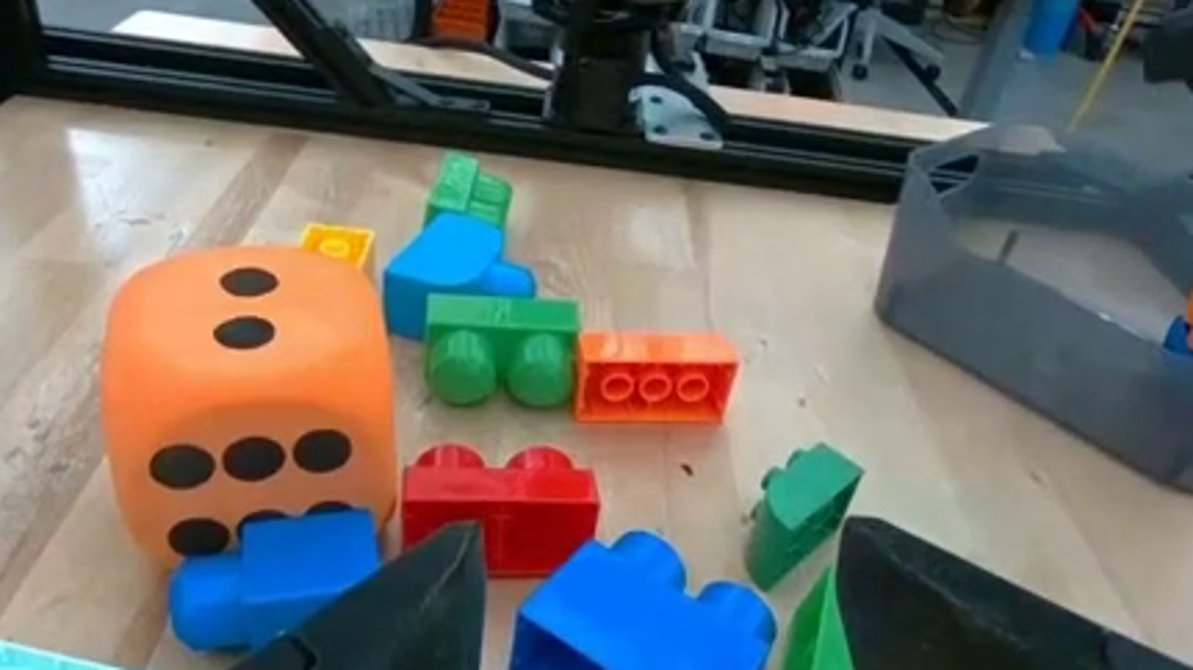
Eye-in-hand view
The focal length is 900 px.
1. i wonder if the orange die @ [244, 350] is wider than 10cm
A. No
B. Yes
A
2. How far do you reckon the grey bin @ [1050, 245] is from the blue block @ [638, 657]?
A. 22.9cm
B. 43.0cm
B
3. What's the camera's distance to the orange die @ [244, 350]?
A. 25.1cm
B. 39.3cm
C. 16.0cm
A
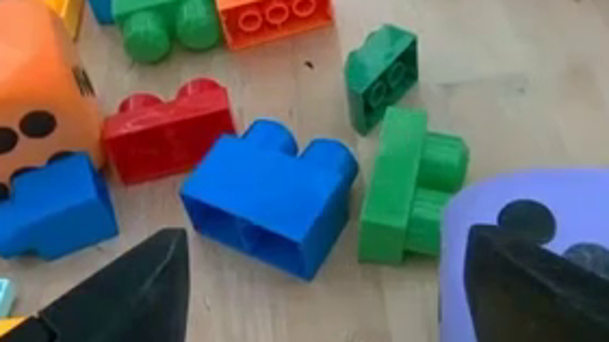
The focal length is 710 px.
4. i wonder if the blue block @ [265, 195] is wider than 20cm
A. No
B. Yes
A
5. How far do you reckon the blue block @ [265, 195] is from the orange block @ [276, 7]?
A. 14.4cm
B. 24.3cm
A
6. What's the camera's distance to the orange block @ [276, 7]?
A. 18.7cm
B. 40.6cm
B
